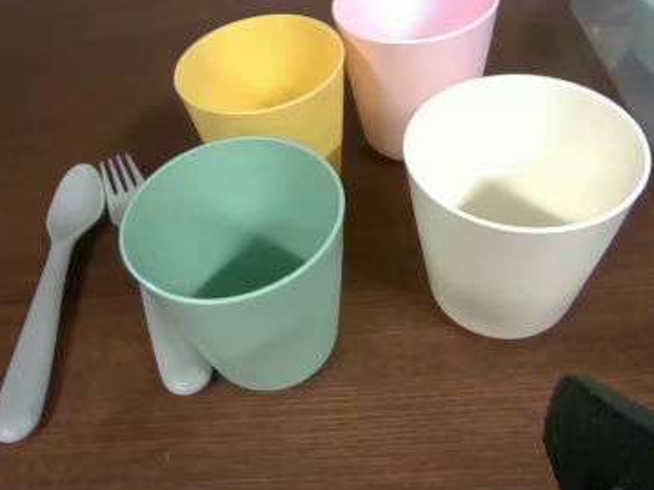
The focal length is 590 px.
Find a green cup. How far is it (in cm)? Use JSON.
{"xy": [231, 225], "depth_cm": 25.1}
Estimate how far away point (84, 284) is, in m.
0.30
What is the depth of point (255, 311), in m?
0.18
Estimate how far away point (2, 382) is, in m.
0.27
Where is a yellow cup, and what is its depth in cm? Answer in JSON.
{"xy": [260, 69], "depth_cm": 29.8}
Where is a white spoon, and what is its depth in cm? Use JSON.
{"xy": [79, 200], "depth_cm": 33.2}
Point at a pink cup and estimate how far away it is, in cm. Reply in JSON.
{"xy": [413, 8], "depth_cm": 31.0}
